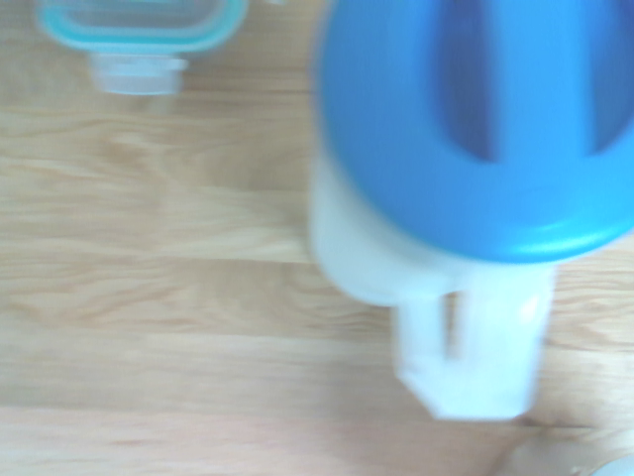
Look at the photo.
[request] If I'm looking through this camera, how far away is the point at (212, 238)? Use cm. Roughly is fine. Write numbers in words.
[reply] forty-one centimetres
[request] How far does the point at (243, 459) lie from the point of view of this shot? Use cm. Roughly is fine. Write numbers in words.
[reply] thirty-eight centimetres
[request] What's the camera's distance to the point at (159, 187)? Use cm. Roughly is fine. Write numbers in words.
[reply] forty-two centimetres
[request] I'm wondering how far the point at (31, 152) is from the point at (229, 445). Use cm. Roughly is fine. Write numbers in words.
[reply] twenty-four centimetres
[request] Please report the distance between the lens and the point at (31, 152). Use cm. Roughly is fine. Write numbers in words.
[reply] forty-two centimetres
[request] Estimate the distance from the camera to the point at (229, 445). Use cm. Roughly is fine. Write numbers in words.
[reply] thirty-eight centimetres
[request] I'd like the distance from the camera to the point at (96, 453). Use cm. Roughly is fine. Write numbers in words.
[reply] thirty-eight centimetres
